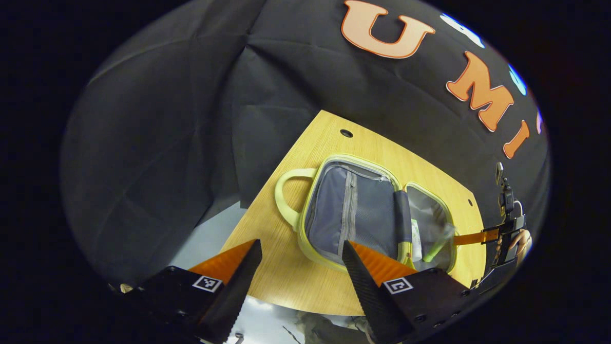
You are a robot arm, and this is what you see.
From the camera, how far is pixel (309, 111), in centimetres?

about 72.5 cm

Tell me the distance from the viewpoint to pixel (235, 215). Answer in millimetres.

about 1116 mm

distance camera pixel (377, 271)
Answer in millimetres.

about 82 mm

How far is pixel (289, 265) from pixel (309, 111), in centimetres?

about 70.2 cm

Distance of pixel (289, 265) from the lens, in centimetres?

about 22.8 cm

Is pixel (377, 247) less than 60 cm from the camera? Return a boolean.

true

